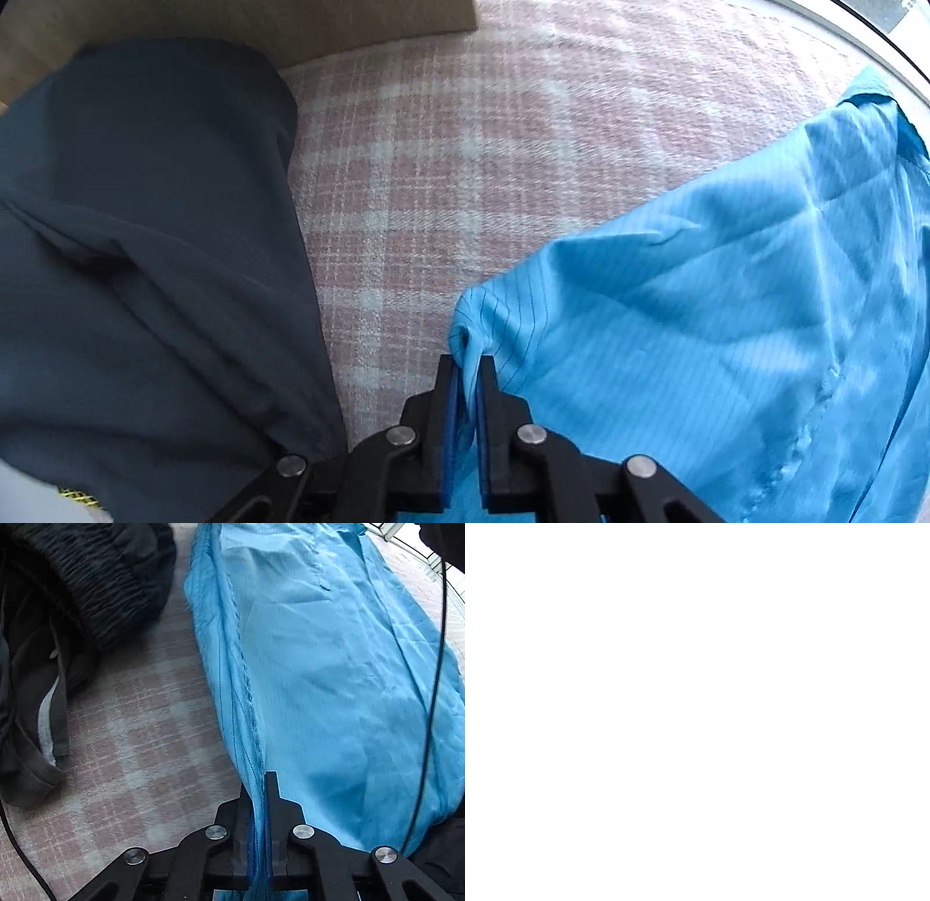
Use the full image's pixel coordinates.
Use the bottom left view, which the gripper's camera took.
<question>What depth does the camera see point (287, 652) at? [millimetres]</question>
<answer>239 millimetres</answer>
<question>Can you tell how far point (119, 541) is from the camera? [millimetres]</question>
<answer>153 millimetres</answer>
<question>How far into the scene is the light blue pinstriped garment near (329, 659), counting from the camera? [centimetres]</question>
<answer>25.0 centimetres</answer>
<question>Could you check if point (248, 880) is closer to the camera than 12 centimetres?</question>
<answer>yes</answer>
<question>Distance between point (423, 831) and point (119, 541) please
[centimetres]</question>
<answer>39.1 centimetres</answer>
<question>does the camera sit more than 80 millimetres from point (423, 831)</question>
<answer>yes</answer>
